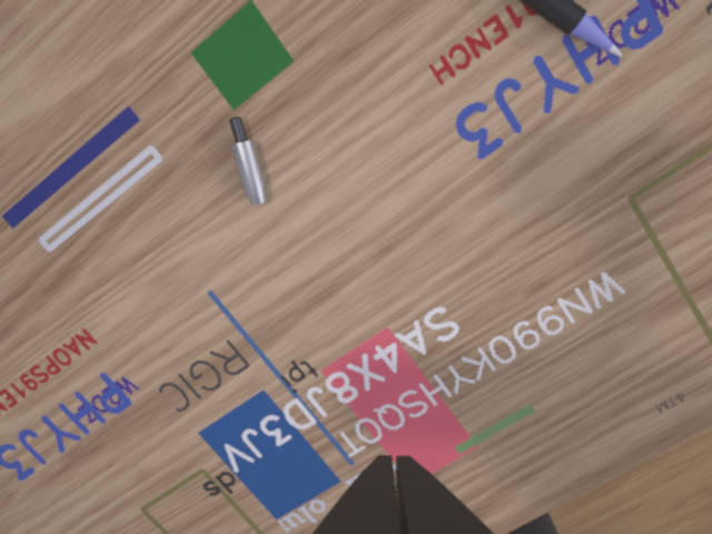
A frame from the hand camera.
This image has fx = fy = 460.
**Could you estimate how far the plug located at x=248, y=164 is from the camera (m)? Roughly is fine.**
The plug located at x=248, y=164 sits about 0.20m away.

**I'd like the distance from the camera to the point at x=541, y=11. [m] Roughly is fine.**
Looks like 0.18m.

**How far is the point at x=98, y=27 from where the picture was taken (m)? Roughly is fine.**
Its depth is about 0.20m.

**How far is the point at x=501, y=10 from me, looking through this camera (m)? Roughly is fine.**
0.19m or so.

